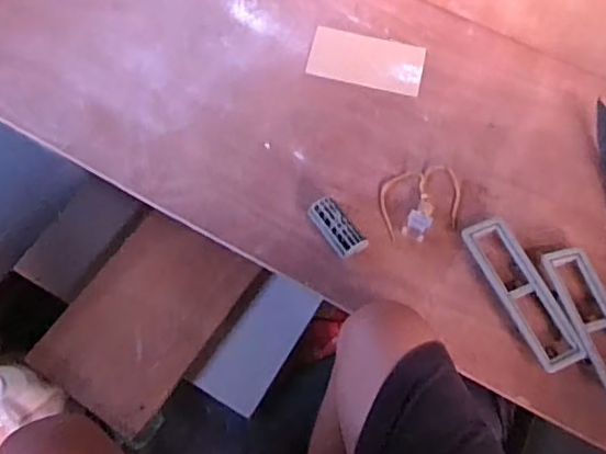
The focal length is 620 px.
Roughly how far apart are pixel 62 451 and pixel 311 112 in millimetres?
571

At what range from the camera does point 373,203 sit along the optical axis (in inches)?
34.15

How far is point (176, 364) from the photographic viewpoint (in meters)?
0.859

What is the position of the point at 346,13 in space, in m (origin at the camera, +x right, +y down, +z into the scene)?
(0.070, -0.347, 1.010)

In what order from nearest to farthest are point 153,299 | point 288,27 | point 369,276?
point 369,276 < point 153,299 < point 288,27

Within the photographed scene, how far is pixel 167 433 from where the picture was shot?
979 millimetres

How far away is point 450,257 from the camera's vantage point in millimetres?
829

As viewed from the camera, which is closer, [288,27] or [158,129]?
[158,129]

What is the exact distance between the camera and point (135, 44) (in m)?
0.965

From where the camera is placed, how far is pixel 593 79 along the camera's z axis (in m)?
0.954

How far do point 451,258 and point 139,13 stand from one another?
62.0 cm

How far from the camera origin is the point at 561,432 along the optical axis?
73.0cm

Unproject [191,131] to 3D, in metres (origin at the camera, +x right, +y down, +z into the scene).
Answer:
(-0.161, -0.139, 0.900)

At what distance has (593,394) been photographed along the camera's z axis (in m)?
0.736

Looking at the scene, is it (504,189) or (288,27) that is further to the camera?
(288,27)

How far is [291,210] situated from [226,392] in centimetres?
26.7

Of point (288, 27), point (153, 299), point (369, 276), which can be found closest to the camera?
point (369, 276)

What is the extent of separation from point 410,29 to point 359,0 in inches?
3.89

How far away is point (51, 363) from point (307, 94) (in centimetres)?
53.5

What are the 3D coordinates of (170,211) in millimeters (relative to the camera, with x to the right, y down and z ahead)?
(-179, -22, 844)

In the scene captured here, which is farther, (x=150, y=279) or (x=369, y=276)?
(x=150, y=279)

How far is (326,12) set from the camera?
3.322 ft

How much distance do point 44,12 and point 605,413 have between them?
97.5 centimetres
